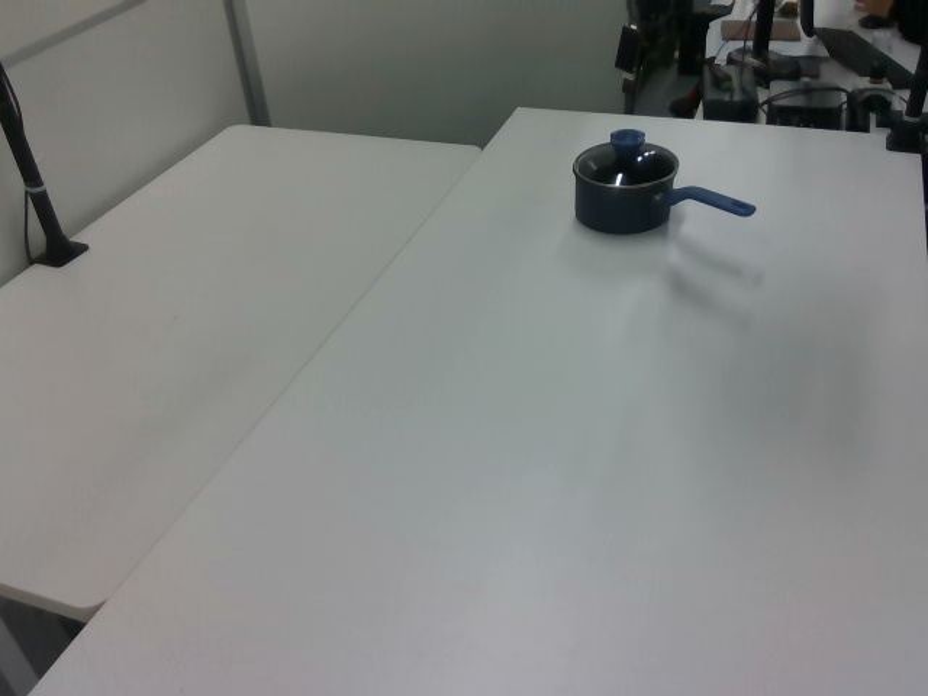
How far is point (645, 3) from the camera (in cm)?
114.5
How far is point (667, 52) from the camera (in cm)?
126.3
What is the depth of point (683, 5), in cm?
114.6
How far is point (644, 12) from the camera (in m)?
1.15
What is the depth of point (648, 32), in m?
1.17
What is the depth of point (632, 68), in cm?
117.8
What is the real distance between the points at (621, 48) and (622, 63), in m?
0.02
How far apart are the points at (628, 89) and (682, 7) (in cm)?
12.4
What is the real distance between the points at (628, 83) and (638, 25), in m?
0.08
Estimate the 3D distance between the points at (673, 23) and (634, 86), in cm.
9.3
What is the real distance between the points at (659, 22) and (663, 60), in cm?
10.6
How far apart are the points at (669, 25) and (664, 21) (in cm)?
1.4
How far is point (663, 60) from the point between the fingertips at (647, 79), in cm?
4.5
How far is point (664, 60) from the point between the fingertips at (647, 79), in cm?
4.5
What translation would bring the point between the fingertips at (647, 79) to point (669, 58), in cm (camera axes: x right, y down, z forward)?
3.3, -3.2, 0.9
